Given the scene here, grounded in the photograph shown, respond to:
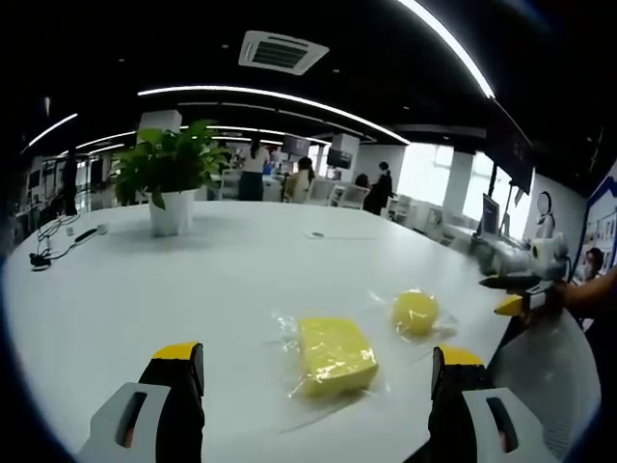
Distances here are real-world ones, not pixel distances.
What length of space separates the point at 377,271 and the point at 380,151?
642.4 centimetres

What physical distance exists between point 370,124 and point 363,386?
5108 mm

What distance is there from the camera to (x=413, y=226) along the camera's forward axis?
477.0cm

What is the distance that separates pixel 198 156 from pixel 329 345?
0.531 m

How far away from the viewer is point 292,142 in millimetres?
3158

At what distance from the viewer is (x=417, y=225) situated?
15.692 feet

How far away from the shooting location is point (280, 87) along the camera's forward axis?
3.012 metres

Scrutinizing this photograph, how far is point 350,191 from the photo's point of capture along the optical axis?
9.854 ft

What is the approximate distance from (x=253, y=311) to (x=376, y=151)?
677.1 cm

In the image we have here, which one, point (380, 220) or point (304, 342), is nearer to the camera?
point (304, 342)

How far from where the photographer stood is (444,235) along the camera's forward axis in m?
2.231

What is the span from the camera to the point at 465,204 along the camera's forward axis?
3.814 metres

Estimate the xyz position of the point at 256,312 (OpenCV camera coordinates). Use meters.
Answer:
(-0.091, 0.090, 0.282)

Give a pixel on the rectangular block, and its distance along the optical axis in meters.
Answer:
(335,353), 0.187 meters

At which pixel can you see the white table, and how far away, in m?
[193, 280], 0.311 m

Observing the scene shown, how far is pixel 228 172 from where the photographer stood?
2.756 meters

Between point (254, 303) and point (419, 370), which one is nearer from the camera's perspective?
point (419, 370)

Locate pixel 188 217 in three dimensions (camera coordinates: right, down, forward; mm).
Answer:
(-376, -97, 499)

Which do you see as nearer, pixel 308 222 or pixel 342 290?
pixel 342 290
